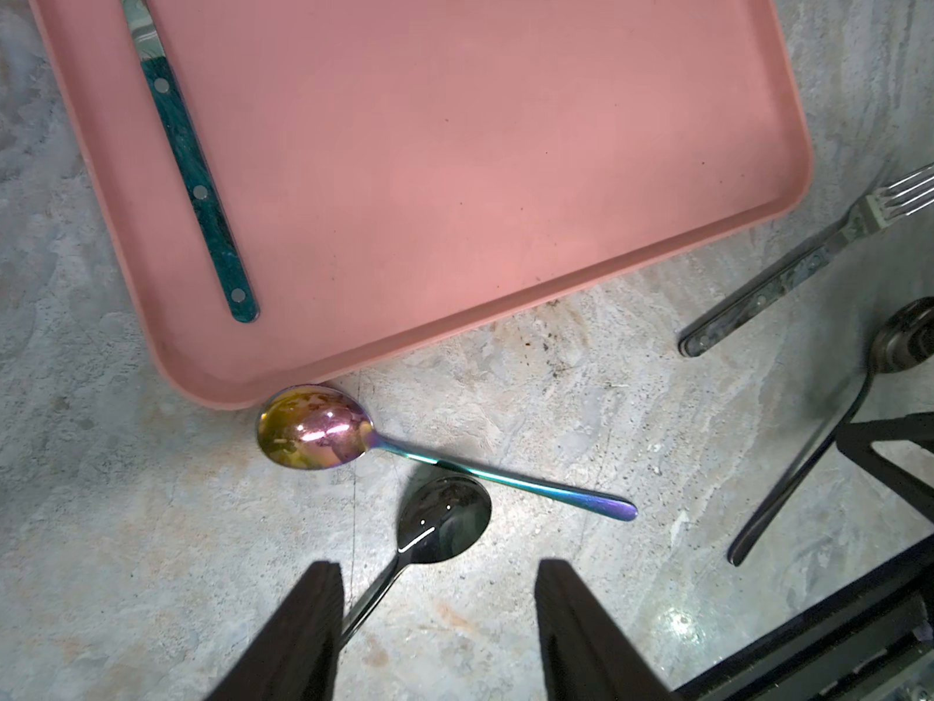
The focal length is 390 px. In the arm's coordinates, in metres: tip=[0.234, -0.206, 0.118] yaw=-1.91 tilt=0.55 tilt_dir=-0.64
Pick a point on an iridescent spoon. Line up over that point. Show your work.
Iridescent spoon: at (315, 434)
Going straight down, the gripper lands at: (402, 469)
Gap right in the image: about -0.041 m
Gap up in the image: about 0.022 m
Image right, in the arm's axes = (cos(yaw), sin(yaw)) = (cos(-1.91), sin(-1.91)) = (-0.333, -0.943)
Image up, in the arm's axes = (-sin(yaw), cos(yaw)) = (0.943, -0.333)
Move = gap right * image right + gap up * image up = -0.041 * (-0.333, -0.943) + 0.022 * (0.943, -0.333) = (0.034, 0.031) m
Goal = tip + move = (0.234, -0.206) + (0.034, 0.031) = (0.268, -0.175) m
Length of the move = sqrt(0.034^2 + 0.031^2) = 0.046 m
Lined up before moving (within 0.02 m)? 0.046 >= 0.02, so no
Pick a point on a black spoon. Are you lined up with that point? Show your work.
Black spoon: at (445, 520)
Going straight down, the gripper lands at: (402, 469)
Gap right in the image: about 0.020 m
Gap up in the image: about -0.020 m
Image right, in the arm's axes = (cos(yaw), sin(yaw)) = (cos(-1.91), sin(-1.91)) = (-0.333, -0.943)
Image up, in the arm's axes = (-sin(yaw), cos(yaw)) = (0.943, -0.333)
Move = gap right * image right + gap up * image up = 0.020 * (-0.333, -0.943) + (-0.020) * (0.943, -0.333) = (-0.026, -0.012) m
Goal = tip + move = (0.234, -0.206) + (-0.026, -0.012) = (0.208, -0.218) m
Length of the move = sqrt((-0.026)^2 + (-0.012)^2) = 0.029 m
Lined up (within 0.02 m)? 0.029 >= 0.02, so no
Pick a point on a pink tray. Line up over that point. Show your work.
Pink tray: at (460, 151)
Going straight down, the gripper lands at: (402, 469)
Gap right in the image: about 0.032 m
Gap up in the image: about 0.160 m
Image right, in the arm's axes = (cos(yaw), sin(yaw)) = (cos(-1.91), sin(-1.91)) = (-0.333, -0.943)
Image up, in the arm's axes = (-sin(yaw), cos(yaw)) = (0.943, -0.333)
Move = gap right * image right + gap up * image up = 0.032 * (-0.333, -0.943) + 0.160 * (0.943, -0.333) = (0.140, -0.083) m
Goal = tip + move = (0.234, -0.206) + (0.140, -0.083) = (0.374, -0.289) m
Length of the move = sqrt(0.140^2 + (-0.083)^2) = 0.163 m
Lined up before moving (within 0.02 m)? 0.163 >= 0.02, so no
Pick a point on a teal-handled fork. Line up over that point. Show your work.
Teal-handled fork: at (195, 176)
Going straight down, the gripper lands at: (402, 469)
Gap right in the image: about -0.097 m
Gap up in the image: about 0.134 m
Image right, in the arm's axes = (cos(yaw), sin(yaw)) = (cos(-1.91), sin(-1.91)) = (-0.333, -0.943)
Image up, in the arm's axes = (-sin(yaw), cos(yaw)) = (0.943, -0.333)
Move = gap right * image right + gap up * image up = -0.097 * (-0.333, -0.943) + 0.134 * (0.943, -0.333) = (0.159, 0.047) m
Goal = tip + move = (0.234, -0.206) + (0.159, 0.047) = (0.393, -0.159) m
Length of the move = sqrt(0.159^2 + 0.047^2) = 0.166 m
Lined up before moving (within 0.02 m)? 0.166 >= 0.02, so no
